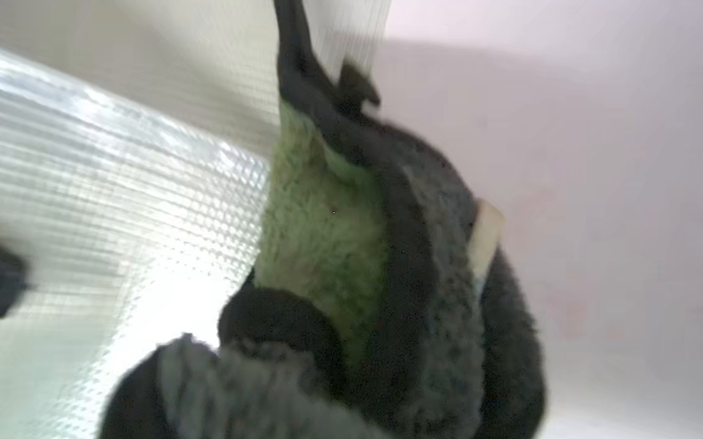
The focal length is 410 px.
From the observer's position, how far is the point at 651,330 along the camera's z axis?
0.513 feet

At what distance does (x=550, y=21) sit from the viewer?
152 millimetres

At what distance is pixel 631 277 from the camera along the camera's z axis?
0.511 ft

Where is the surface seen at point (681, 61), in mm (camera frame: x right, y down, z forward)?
(114, -53, 154)

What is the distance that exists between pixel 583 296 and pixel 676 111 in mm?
68

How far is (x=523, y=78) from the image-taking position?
152mm

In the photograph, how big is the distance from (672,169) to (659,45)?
41mm

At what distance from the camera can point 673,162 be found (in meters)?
0.155

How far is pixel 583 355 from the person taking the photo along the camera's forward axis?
15.6 cm

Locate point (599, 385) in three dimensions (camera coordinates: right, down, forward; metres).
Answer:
(0.083, 0.051, 0.156)

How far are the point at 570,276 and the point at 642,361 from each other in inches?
1.36

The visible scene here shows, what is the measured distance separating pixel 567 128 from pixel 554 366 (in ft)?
0.253

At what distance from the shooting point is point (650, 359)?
15.6 centimetres

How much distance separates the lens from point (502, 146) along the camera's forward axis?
153 mm

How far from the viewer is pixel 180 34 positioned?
146 mm

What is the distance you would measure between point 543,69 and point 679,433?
0.401 ft

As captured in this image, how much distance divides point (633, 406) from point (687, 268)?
47mm

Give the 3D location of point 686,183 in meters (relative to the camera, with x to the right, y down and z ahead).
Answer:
(0.114, -0.013, 0.155)
